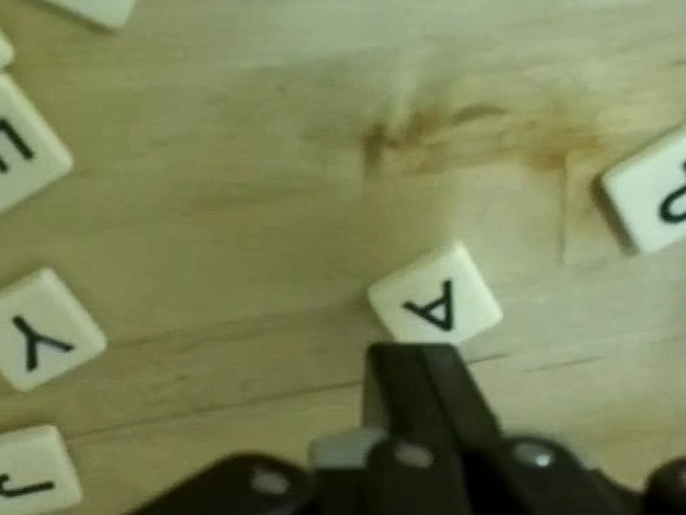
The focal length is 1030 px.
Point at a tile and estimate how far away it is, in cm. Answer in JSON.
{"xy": [437, 297], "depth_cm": 18.5}
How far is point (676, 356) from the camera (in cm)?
20.0
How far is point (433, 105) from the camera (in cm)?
16.5
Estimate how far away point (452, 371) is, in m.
0.15
